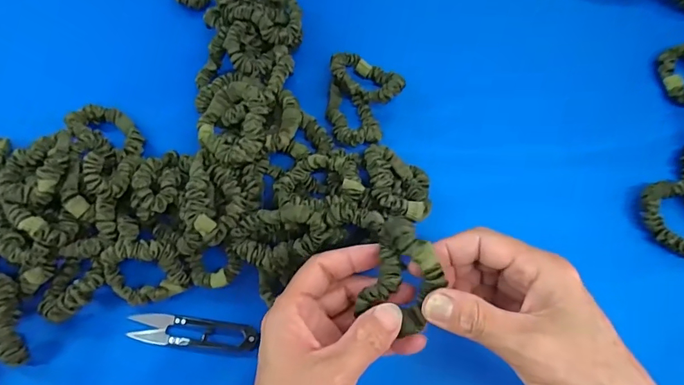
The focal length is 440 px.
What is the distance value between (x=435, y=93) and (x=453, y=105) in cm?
3.0

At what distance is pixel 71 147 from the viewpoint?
0.35 metres

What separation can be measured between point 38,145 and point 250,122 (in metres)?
0.18

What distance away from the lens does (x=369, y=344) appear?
9.85 inches

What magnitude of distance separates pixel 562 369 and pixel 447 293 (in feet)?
0.22

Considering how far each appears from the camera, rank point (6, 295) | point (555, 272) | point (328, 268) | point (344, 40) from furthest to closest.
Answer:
1. point (344, 40)
2. point (6, 295)
3. point (328, 268)
4. point (555, 272)

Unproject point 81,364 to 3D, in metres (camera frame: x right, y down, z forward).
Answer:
(-0.203, 0.134, 0.346)

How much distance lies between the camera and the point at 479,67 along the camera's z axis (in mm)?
565

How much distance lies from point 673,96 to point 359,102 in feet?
0.97

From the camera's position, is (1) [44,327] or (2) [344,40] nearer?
(1) [44,327]

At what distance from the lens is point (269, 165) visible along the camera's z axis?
395 mm

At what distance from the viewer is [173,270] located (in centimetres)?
35.3

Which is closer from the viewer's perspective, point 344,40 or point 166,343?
point 166,343

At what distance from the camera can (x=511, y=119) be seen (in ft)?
1.74

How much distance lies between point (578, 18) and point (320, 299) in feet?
1.46

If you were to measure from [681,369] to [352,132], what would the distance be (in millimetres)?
320

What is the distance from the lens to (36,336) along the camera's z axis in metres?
0.35

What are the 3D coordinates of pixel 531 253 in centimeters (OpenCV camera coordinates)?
(10.6, 3.4, 24.8)

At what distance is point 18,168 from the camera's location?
363 millimetres

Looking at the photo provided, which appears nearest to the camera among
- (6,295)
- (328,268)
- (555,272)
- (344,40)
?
(555,272)

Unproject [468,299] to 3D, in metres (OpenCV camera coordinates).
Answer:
(0.072, 0.060, 0.250)

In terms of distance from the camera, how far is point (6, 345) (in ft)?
1.03

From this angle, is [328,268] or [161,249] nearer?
[328,268]
